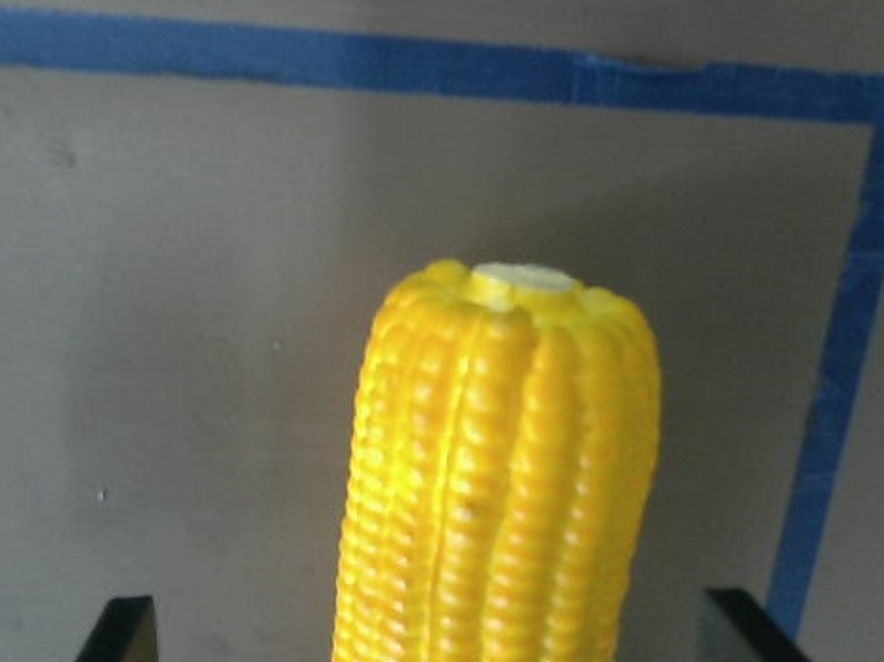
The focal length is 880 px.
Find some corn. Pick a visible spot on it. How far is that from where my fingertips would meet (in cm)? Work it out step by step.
Where the fingertips would meet: at (419, 613), depth ≈ 16.0 cm
Corn: at (508, 399), depth ≈ 12.7 cm
Ahead = object depth - fingertip depth = 12.7 - 16.0 = -3.3 cm
Right of the fingertips ≈ 1.1 cm
Down from the fingertips ≈ -4.3 cm
Straight-line distance = sqrt(ahead^2 + right^2 + down^2) = sqrt((-3.3)^2 + 1.1^2 + (-4.3)^2) = 5.5 cm
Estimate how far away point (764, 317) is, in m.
0.180
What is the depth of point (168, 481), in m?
0.176
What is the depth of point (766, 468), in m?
0.190
